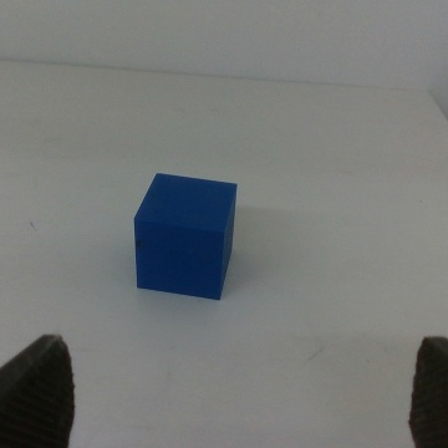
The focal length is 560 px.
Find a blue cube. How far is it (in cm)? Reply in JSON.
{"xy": [184, 234], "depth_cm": 29.9}
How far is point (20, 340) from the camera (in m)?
0.291
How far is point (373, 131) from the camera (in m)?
0.524
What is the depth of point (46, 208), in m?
0.392
